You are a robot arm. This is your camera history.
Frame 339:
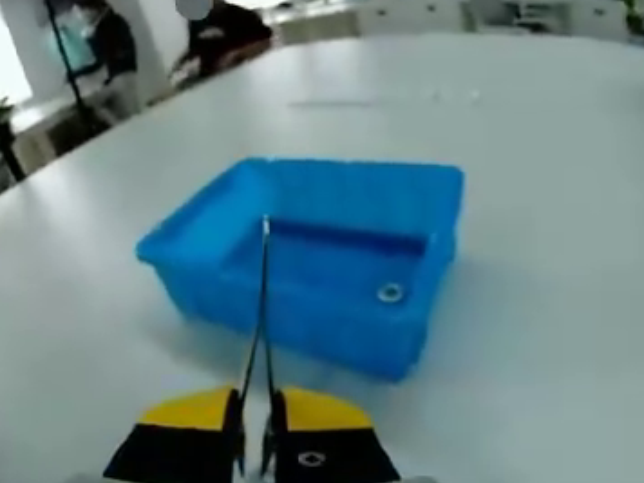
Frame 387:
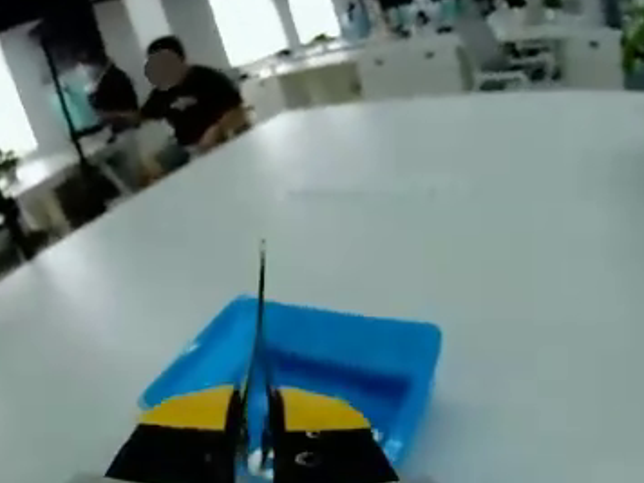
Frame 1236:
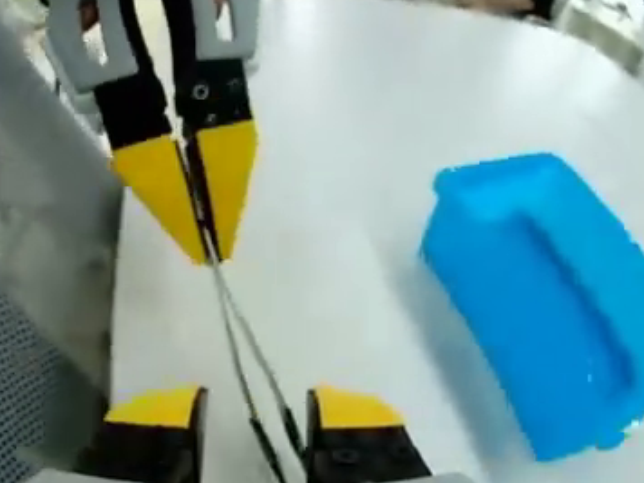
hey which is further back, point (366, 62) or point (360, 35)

Point (360, 35).

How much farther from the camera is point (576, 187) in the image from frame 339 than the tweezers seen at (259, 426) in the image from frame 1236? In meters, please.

0.112 m.

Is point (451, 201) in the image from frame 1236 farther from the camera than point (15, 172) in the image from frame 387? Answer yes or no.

No.

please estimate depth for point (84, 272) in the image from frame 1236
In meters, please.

0.200 m.

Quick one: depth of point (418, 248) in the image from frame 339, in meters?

0.246 m.

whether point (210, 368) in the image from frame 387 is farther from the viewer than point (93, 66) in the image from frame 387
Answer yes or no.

No.

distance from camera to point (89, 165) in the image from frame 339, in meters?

0.557 m.

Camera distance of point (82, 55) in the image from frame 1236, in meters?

0.094 m.

